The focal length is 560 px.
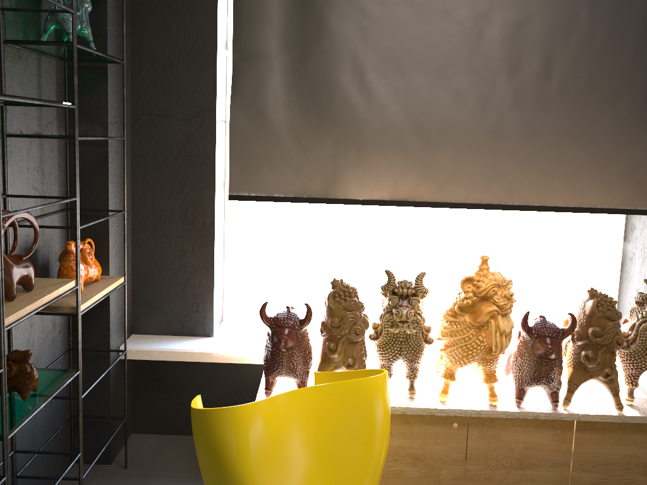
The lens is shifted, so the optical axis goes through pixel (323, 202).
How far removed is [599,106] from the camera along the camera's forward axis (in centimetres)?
283

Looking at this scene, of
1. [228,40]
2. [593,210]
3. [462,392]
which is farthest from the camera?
[228,40]

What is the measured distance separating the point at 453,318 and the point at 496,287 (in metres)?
0.22

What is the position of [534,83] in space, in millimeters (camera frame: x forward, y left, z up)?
(2828, -1069, 599)

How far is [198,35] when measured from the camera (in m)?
2.81

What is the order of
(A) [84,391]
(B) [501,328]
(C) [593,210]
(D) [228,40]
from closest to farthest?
(B) [501,328]
(A) [84,391]
(C) [593,210]
(D) [228,40]

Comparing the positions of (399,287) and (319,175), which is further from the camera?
(319,175)

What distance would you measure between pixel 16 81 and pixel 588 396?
8.97 feet

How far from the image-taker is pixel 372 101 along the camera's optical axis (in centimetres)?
282

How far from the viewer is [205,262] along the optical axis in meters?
2.94

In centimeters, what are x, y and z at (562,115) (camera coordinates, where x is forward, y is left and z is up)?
(283, -121, 44)

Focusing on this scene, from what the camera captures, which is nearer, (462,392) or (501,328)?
(501,328)

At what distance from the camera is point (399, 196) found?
2.90 meters

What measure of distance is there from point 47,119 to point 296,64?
1183 millimetres

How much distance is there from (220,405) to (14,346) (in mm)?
1195

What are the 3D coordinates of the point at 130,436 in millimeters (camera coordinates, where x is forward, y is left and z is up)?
(3023, 1044, -1270)

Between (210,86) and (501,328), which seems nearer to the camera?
(501,328)

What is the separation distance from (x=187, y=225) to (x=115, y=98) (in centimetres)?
72

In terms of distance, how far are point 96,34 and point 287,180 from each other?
1117mm

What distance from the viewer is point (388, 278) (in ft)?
7.54

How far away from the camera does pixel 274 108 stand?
2839mm

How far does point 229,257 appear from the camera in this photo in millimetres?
3224

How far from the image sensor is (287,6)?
9.22ft
